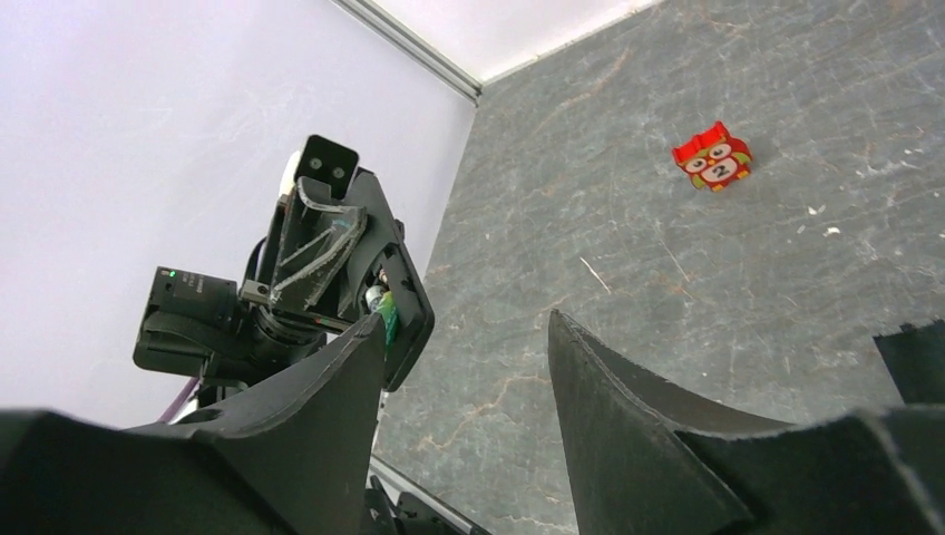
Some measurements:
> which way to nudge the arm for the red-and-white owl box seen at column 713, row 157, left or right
right
